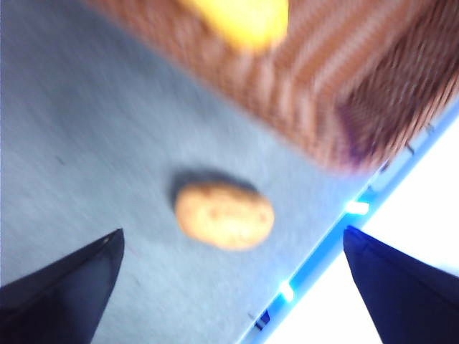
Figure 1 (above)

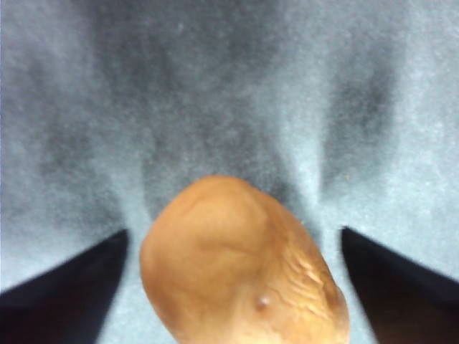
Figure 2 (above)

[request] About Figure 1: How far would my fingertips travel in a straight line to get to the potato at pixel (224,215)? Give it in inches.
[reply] 6.2 inches
